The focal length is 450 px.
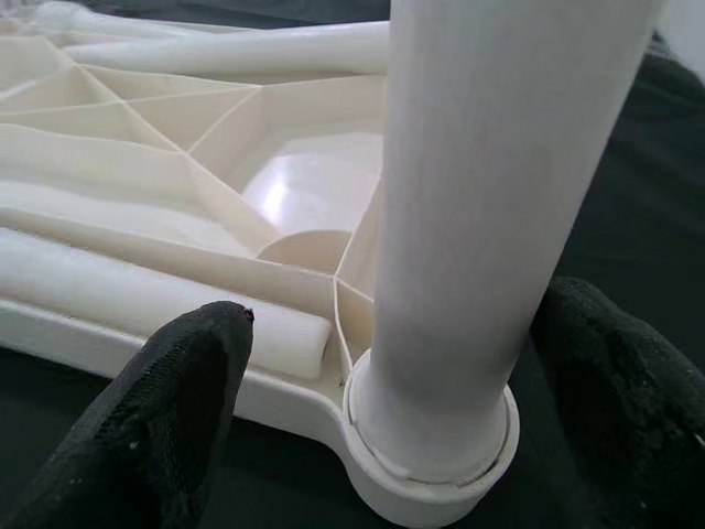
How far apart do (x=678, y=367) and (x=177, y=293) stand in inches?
5.25

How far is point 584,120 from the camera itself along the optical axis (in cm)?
6.0

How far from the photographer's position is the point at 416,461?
0.356 ft

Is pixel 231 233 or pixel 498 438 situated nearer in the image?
pixel 498 438

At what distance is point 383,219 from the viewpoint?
0.08m

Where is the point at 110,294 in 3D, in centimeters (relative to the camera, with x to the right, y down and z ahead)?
(-8.0, 1.0, 15.1)

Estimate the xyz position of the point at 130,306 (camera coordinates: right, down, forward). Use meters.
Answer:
(-0.073, 0.014, 0.149)

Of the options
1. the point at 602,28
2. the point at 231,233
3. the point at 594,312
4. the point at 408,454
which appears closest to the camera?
the point at 602,28

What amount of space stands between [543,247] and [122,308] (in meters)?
0.13

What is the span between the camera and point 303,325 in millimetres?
143

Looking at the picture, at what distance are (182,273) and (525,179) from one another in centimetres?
13.1

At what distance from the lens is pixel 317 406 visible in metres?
0.13

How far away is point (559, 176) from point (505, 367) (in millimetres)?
45

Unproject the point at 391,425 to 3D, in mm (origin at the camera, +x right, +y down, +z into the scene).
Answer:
(9, 38, 108)

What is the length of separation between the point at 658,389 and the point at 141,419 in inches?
2.73

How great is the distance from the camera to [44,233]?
17.9 cm

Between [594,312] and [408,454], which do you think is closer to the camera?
[594,312]

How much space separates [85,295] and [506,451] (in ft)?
0.45

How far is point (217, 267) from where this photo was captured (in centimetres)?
15.8

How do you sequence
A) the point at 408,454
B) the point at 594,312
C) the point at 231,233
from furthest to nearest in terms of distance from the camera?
the point at 231,233 > the point at 408,454 > the point at 594,312

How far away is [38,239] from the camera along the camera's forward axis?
0.17 meters

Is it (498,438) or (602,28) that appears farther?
(498,438)

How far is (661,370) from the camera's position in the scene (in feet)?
0.20
